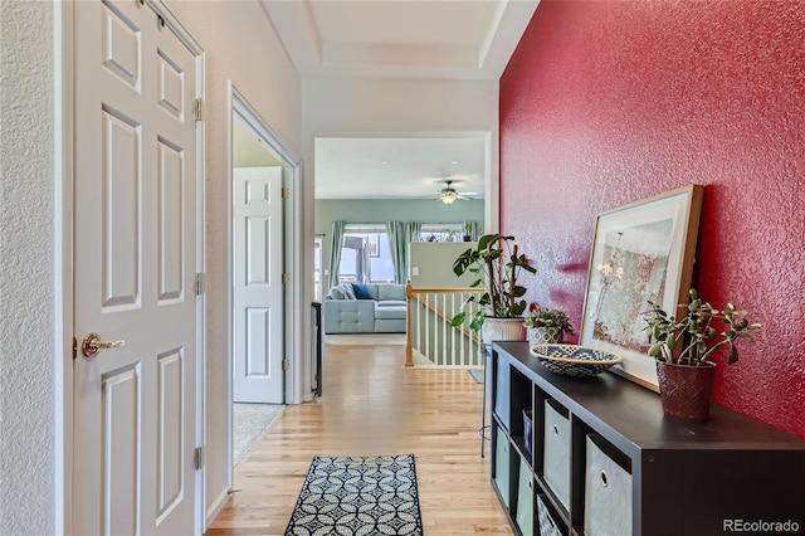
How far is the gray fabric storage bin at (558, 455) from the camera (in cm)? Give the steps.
Endpoints: (545, 400), (567, 511)
Real span ≈ 37.4 cm
Apparent span = √((567 - 545)² + (511 - 400)²) = 113 px
Focal length ≈ 430 px
Distance from the camera = focal length × real span / apparent span = 430 × 37.4 / 113 = 142.3 cm
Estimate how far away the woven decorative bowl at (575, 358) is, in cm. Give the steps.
Endpoints: (530, 352), (621, 362)
Real span ≈ 31.8 cm
Apparent span = √((621 - 530)² + (362 - 352)²) = 92 px
Distance from the camera = focal length × real span / apparent span = 430 × 31.8 / 92 = 148.6 cm
